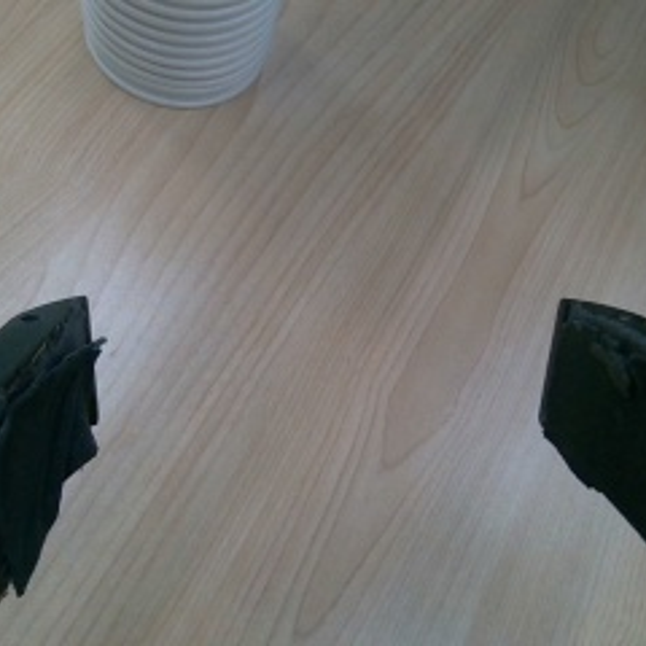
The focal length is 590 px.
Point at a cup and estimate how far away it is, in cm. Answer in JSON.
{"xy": [178, 49], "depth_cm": 19.6}
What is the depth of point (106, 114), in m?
0.217
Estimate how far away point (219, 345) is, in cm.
19.6
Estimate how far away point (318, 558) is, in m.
0.180
